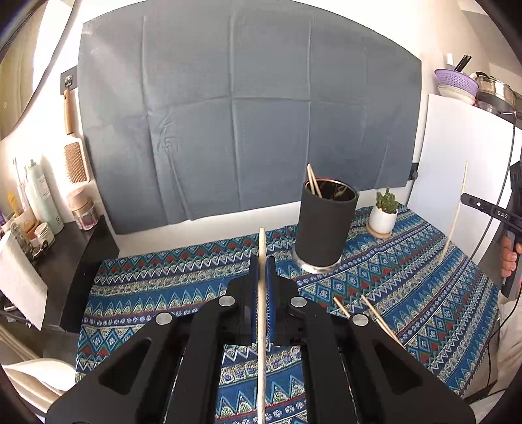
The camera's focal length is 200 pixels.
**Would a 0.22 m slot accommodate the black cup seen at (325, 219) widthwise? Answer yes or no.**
Yes.

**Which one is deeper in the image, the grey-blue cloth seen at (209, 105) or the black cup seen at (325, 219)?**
The grey-blue cloth.

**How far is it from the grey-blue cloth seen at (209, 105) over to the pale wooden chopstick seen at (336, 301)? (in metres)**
0.483 m.

